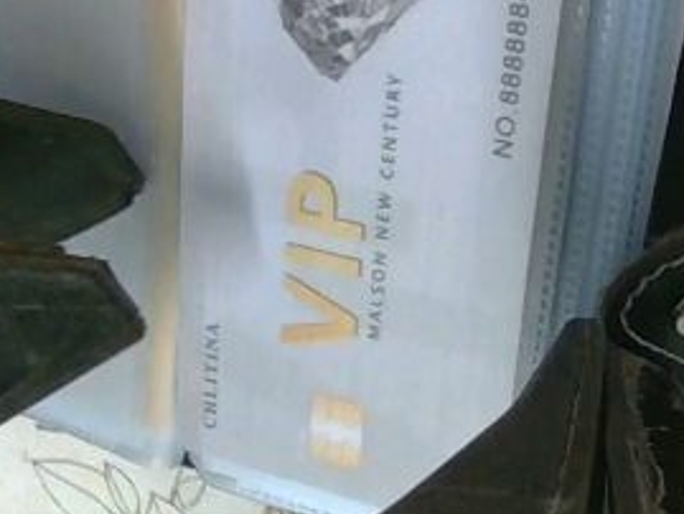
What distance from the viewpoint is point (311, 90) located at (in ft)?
0.51

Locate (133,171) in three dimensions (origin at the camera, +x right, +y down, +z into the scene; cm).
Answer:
(-3.0, -1.3, 17.8)

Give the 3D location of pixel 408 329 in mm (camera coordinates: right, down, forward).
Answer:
(10, 10, 159)

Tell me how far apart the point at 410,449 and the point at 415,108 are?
1.98 inches

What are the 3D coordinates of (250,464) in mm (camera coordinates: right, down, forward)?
(-13, 32, 180)

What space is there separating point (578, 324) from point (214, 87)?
0.208 ft

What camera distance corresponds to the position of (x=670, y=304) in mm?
128

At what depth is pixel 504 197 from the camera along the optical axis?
0.478ft

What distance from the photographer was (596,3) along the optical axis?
0.14 metres

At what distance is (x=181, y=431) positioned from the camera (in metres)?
0.18

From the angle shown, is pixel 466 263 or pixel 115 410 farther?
pixel 115 410

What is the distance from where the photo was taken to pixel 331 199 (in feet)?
0.52

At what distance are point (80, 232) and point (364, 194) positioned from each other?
4.8 centimetres

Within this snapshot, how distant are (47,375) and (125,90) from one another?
5.5cm

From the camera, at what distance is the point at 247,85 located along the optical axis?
0.16 metres

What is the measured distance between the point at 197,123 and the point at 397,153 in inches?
1.31

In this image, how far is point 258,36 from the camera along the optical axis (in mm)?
159

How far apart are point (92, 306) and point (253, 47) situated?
0.04 metres

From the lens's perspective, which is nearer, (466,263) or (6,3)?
(466,263)

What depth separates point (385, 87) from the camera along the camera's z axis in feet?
0.49
